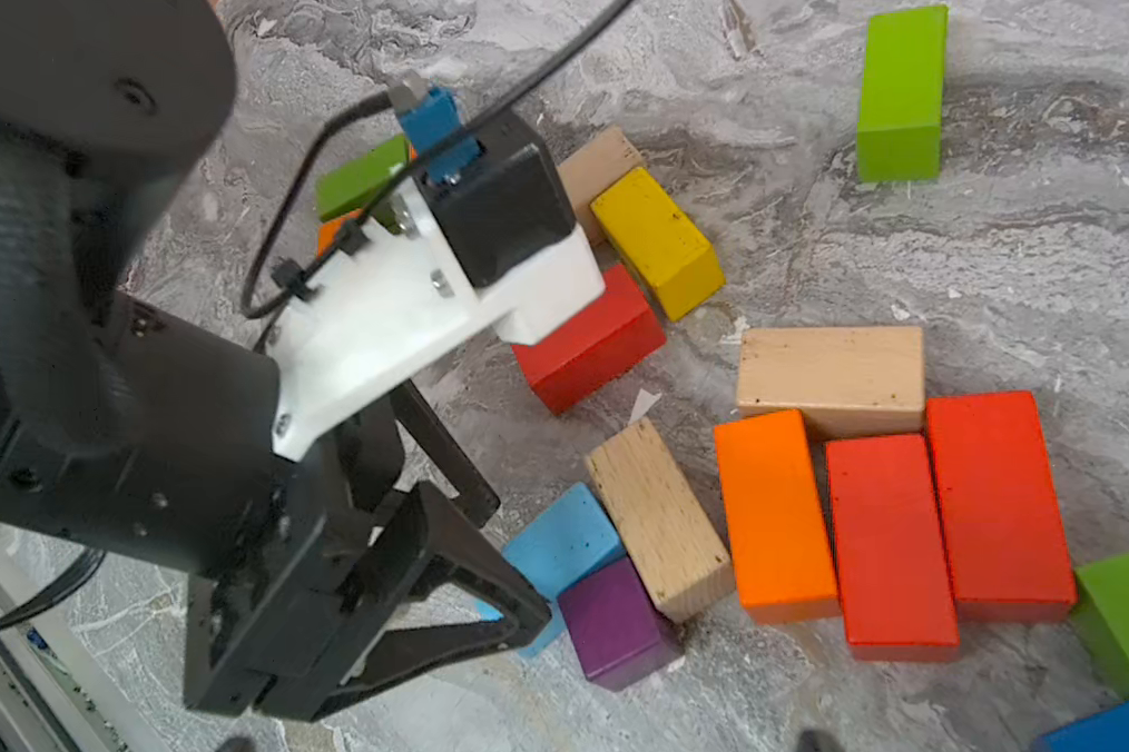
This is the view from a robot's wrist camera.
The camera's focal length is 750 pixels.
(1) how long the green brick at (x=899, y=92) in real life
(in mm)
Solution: 68
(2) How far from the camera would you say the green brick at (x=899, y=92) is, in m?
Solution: 0.296
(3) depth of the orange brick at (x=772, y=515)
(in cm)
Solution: 24.4
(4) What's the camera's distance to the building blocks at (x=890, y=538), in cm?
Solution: 22.6
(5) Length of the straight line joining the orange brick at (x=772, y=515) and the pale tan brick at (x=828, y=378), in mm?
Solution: 49
